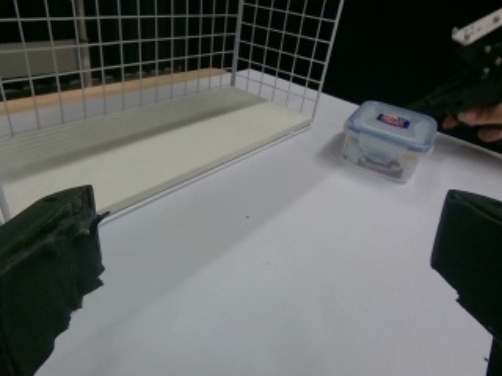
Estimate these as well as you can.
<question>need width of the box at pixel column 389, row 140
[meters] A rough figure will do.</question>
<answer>~0.09m.</answer>
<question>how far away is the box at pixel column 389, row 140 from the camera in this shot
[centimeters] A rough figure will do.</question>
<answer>~37cm.</answer>
